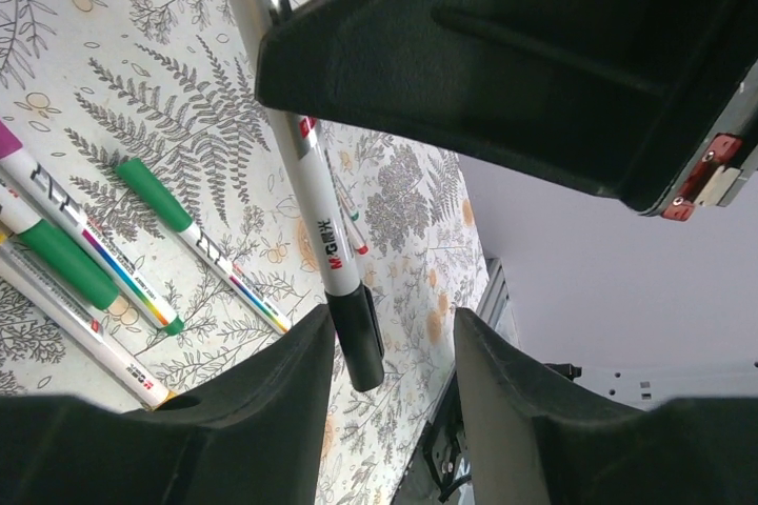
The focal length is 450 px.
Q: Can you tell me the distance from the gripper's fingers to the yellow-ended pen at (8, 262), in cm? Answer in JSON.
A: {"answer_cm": 14}
